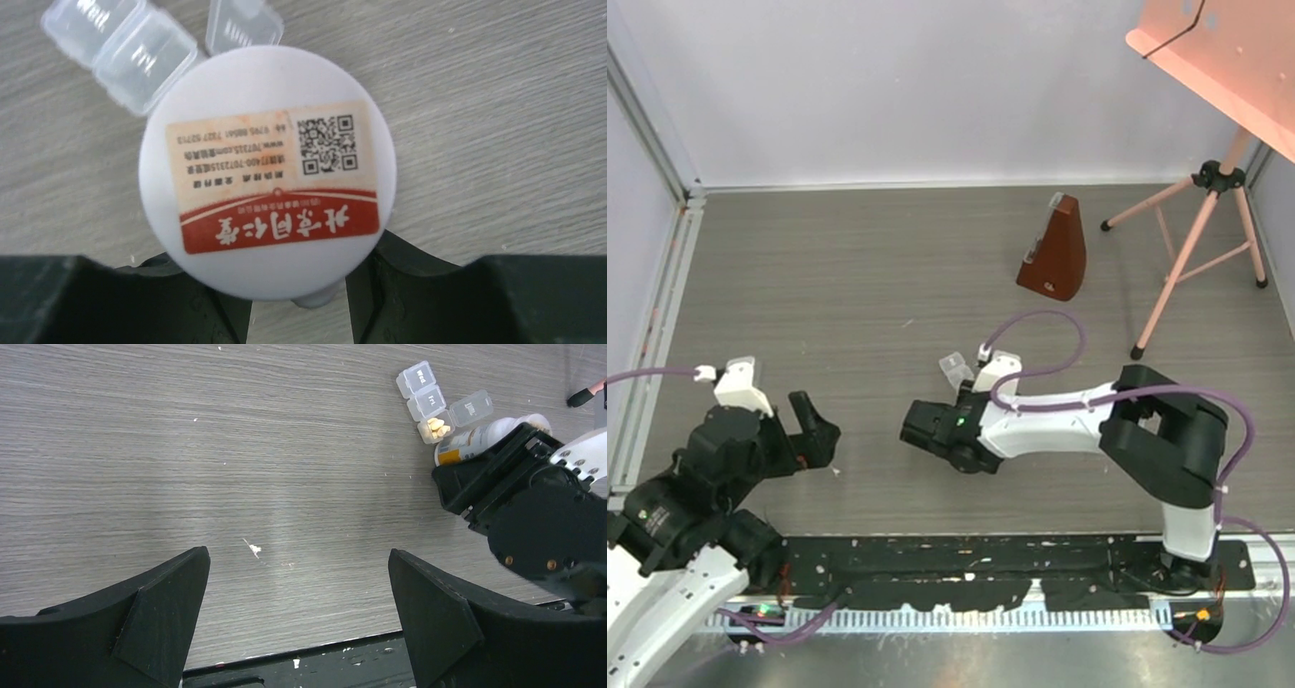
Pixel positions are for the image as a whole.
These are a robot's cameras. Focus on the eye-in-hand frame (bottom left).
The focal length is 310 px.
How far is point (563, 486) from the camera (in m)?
0.172
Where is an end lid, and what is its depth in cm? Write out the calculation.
Location: (471, 407)
Opposite edges: (465, 398), (475, 420)
Span in the image = sqrt((475 - 465)^2 + (420 - 398)^2) = 24 px
Actual span: about 2.8 cm
Depth = focal length * actual span / span in the image = 310 * 2.8 / 24 = 36.2 cm
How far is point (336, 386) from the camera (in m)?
0.326
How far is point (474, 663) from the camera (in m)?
0.077
